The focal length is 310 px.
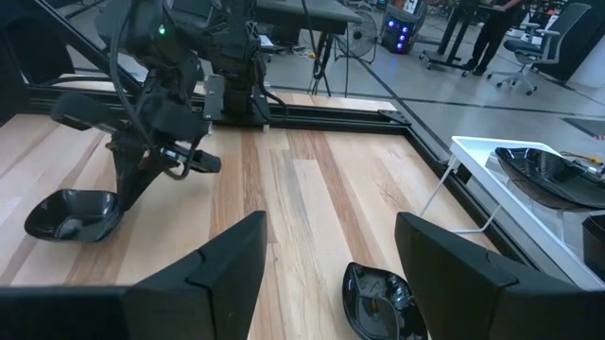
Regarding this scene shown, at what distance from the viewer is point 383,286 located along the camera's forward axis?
33.4 centimetres

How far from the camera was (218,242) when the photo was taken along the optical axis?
79mm

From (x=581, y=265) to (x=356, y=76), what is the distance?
3.62m

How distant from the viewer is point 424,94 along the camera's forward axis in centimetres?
343.2

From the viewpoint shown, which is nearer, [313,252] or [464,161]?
[464,161]

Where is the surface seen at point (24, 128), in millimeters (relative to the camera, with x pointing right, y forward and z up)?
(-442, 485, 68)

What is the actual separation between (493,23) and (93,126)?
4.82 meters

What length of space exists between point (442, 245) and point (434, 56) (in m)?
5.03

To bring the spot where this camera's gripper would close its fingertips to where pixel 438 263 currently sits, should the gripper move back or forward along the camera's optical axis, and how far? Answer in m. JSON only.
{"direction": "back", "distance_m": 0.030}

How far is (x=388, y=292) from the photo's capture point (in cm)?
32.9

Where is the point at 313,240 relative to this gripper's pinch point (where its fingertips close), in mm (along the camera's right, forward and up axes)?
(4, 296, -71)

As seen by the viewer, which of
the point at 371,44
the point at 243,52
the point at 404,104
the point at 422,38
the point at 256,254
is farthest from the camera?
the point at 422,38

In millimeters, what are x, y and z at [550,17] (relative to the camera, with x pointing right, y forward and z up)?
(3154, 3885, 1965)

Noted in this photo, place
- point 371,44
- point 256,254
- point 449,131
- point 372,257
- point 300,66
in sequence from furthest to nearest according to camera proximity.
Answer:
point 371,44, point 300,66, point 449,131, point 372,257, point 256,254

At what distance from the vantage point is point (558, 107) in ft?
12.63

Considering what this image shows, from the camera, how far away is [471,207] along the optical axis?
0.51 metres

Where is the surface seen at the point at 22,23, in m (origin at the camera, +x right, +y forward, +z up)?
(-0.433, 0.474, 0.230)

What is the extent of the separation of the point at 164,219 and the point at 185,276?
36.4cm

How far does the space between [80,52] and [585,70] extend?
566.4 cm

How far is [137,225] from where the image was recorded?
0.38 m

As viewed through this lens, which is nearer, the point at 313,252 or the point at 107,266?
the point at 107,266

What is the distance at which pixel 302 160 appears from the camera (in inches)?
21.73

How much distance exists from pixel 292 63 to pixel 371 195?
326.7 cm

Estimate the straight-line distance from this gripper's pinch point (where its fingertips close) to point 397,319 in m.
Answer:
0.25

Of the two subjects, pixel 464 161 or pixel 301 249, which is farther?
pixel 301 249

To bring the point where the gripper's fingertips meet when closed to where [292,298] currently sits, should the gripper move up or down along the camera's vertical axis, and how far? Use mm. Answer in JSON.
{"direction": "down", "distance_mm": 119}

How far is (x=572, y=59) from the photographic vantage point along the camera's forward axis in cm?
406.9
